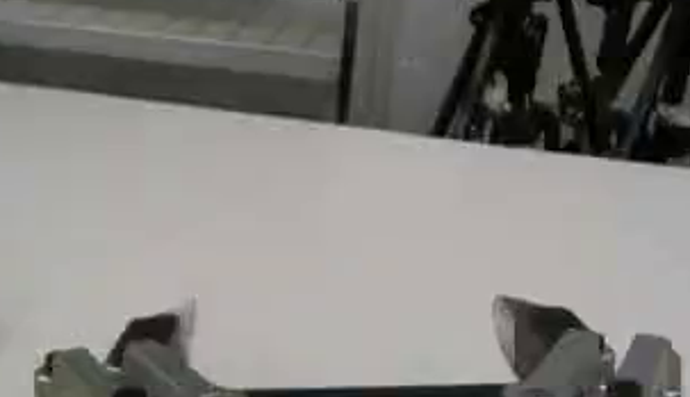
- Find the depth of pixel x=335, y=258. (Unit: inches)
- 17 inches
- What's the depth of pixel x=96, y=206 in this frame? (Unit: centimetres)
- 47 centimetres
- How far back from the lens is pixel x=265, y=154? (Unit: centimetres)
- 57 centimetres
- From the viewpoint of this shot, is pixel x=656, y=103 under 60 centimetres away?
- No
